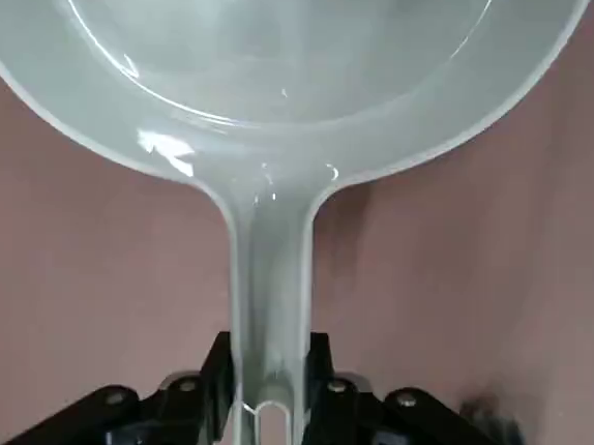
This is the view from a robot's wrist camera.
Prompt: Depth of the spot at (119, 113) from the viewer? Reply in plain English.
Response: By my estimate, the spot at (119, 113) is 154 mm from the camera.

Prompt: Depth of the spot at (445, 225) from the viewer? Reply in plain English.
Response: By my estimate, the spot at (445, 225) is 211 mm from the camera.

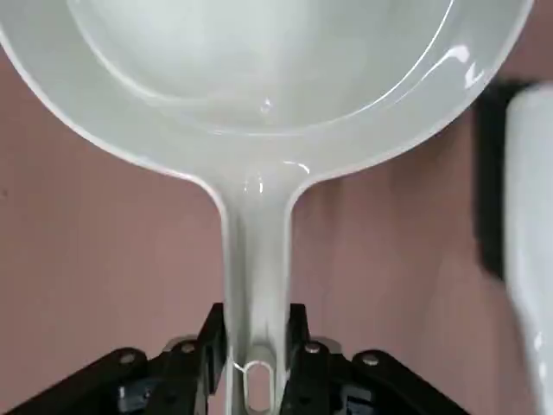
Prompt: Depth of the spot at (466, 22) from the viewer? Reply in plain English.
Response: By my estimate, the spot at (466, 22) is 144 mm from the camera.

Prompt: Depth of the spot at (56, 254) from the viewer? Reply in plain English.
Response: By my estimate, the spot at (56, 254) is 308 mm from the camera.

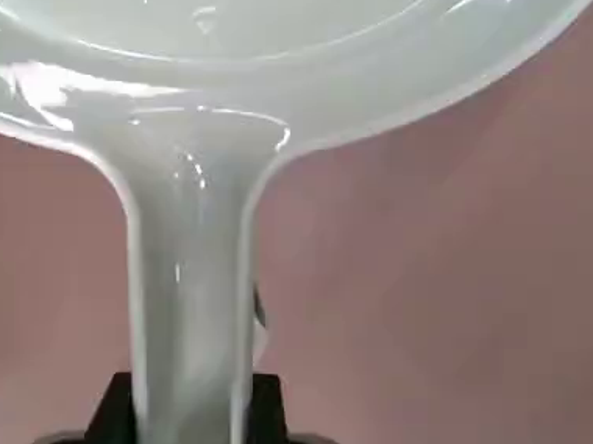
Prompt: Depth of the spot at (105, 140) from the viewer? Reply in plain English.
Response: By my estimate, the spot at (105, 140) is 141 mm from the camera.

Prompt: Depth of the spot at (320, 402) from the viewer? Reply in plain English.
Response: By my estimate, the spot at (320, 402) is 647 mm from the camera.

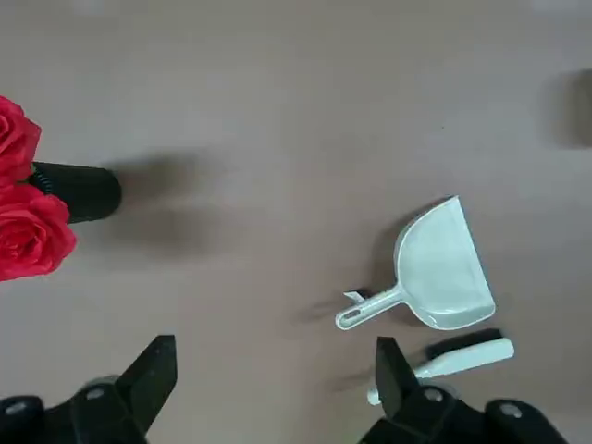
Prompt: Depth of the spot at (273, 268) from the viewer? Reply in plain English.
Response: By my estimate, the spot at (273, 268) is 677 mm from the camera.

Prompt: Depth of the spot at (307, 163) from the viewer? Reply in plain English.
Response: By my estimate, the spot at (307, 163) is 657 mm from the camera.

